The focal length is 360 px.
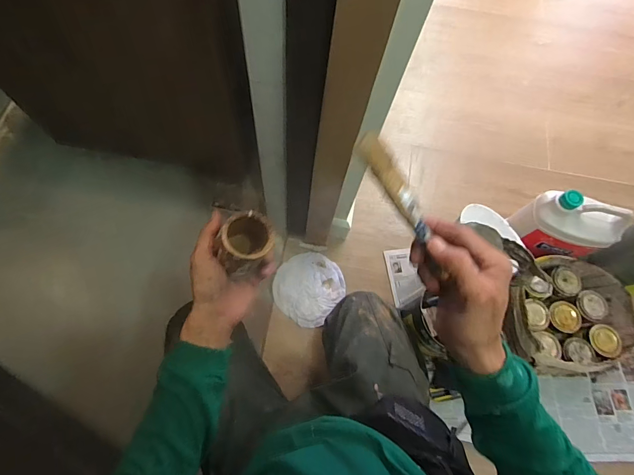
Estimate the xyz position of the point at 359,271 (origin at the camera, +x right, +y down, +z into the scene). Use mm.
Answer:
(110, 91, 974)

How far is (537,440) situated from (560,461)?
0.092 ft

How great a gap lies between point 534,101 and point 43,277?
156.4cm

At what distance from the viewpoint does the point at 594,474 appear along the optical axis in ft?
1.119

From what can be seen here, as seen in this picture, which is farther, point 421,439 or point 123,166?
point 123,166

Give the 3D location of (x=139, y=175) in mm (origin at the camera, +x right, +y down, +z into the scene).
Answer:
(-516, -179, 1026)

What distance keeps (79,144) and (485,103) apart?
1246mm

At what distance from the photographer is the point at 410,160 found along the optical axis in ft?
3.677

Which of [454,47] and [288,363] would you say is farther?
[454,47]

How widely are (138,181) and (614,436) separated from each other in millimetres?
1392

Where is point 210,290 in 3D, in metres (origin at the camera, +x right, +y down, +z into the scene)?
(-0.123, 0.061, 0.412)

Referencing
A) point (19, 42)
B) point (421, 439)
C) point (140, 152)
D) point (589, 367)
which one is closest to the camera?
point (421, 439)

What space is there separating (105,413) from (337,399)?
0.595 metres

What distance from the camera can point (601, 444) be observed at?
0.906 m

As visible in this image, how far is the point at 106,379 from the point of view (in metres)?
0.868

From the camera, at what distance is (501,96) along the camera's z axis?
48.23 inches

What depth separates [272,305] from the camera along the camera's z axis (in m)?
0.937

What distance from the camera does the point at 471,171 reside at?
1154 millimetres

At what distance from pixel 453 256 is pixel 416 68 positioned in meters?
1.124

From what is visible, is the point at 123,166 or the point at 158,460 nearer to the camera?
the point at 158,460

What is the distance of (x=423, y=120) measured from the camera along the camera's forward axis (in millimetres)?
1173

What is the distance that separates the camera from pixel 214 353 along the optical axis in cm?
41.0

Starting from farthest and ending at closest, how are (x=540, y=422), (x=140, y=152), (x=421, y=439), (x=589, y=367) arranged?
(x=140, y=152) → (x=589, y=367) → (x=421, y=439) → (x=540, y=422)
